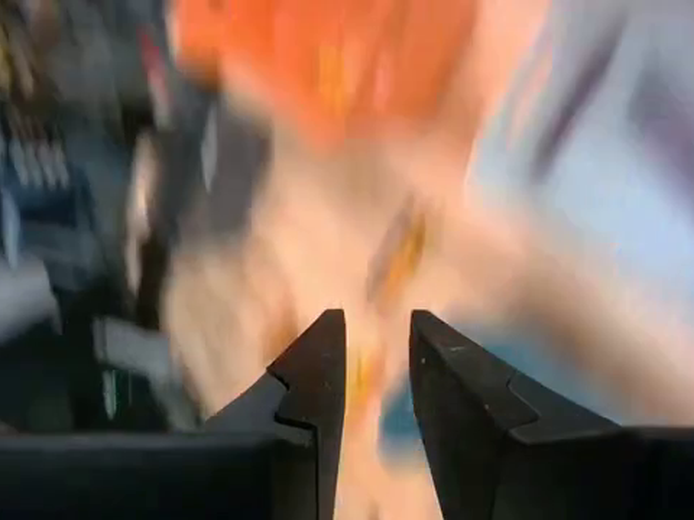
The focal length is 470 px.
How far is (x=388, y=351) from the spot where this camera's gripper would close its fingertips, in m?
0.37

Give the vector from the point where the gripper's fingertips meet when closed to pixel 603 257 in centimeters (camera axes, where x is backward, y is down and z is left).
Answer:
(-21.3, -1.9, -16.7)

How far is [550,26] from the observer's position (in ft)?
0.85

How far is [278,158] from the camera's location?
0.57 meters

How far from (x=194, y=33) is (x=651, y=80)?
1.329 ft

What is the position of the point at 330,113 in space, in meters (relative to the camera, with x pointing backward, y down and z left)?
(-0.418, -0.131, 0.015)

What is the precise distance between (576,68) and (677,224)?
4.58 inches

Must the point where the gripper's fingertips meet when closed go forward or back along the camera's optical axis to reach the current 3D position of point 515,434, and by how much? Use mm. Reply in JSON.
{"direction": "back", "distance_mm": 50}

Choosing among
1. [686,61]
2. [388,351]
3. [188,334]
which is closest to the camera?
[686,61]

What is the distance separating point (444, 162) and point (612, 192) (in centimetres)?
13.8

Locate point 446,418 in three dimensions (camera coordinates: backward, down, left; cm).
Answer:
(-8.3, 2.8, -1.7)

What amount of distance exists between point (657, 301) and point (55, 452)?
34.9cm

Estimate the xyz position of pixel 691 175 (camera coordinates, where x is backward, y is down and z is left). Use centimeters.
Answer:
(-28.1, -5.1, -20.7)

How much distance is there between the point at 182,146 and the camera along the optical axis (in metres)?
0.67

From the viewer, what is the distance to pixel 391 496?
0.49 meters

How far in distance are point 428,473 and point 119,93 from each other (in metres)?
0.59

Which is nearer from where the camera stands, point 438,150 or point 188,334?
point 438,150

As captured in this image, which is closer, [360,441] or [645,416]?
[645,416]

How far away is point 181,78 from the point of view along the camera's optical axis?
2.162 feet

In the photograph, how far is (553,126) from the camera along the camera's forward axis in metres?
0.33

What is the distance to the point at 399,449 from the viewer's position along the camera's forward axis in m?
0.47

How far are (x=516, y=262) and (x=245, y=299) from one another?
1.305ft

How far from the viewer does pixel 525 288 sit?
1.200 ft

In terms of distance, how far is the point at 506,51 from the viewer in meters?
0.36

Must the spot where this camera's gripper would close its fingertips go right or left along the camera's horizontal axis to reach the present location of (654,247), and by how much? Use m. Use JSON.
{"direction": "right", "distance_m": 0.187}

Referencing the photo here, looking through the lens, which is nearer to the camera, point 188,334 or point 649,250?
point 649,250

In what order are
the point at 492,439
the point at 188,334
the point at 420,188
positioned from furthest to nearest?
1. the point at 188,334
2. the point at 420,188
3. the point at 492,439
